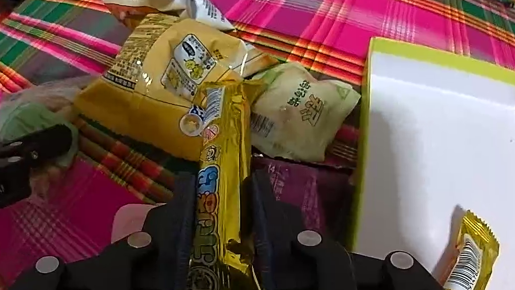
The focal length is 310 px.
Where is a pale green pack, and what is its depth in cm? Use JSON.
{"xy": [302, 116], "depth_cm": 16.6}
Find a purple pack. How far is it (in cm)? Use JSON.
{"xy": [302, 196], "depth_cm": 12.9}
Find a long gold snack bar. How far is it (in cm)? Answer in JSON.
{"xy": [223, 191], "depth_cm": 10.9}
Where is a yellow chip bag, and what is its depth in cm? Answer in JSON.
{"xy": [168, 87], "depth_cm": 16.1}
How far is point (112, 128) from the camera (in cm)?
17.9
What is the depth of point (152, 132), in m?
0.17
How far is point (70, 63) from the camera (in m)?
0.26
